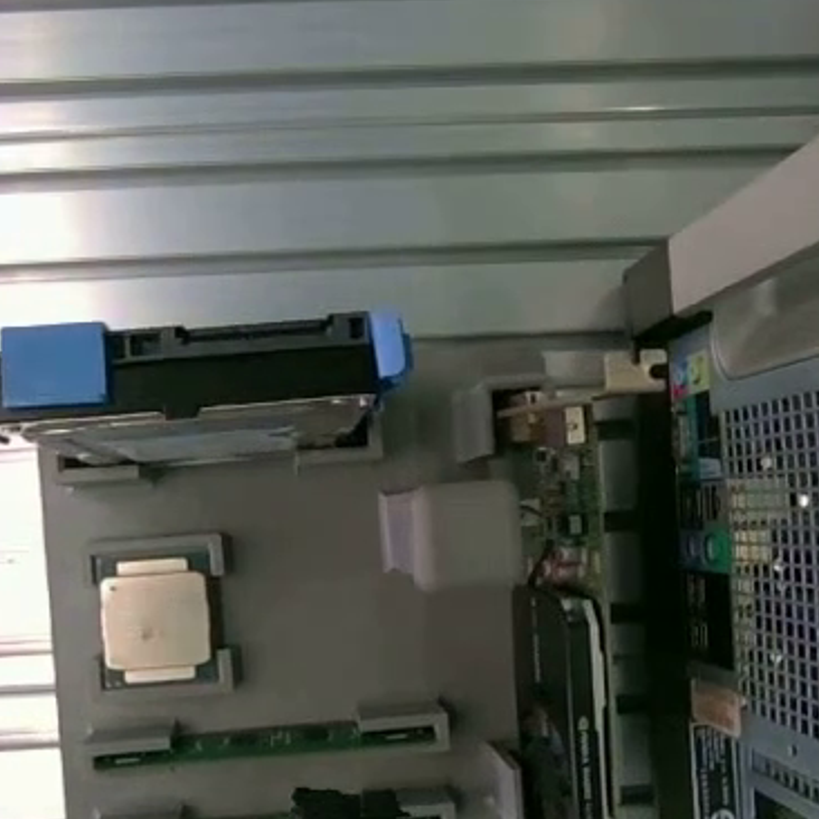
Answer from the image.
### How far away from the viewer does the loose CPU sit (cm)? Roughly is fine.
About 36 cm

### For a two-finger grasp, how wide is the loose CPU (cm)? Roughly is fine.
About 4 cm

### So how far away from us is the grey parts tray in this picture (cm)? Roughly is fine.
About 37 cm

